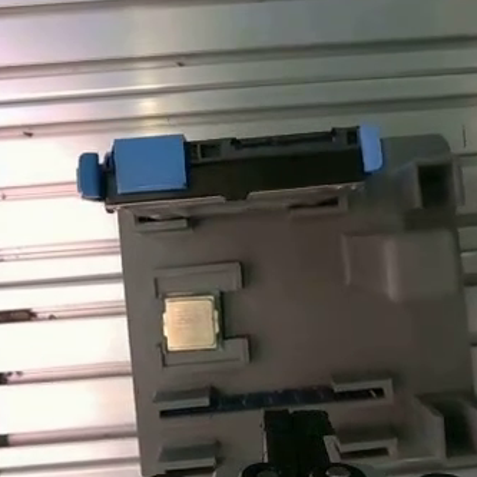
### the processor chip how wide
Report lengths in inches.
1.3 inches

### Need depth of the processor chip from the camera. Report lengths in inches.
13.8 inches

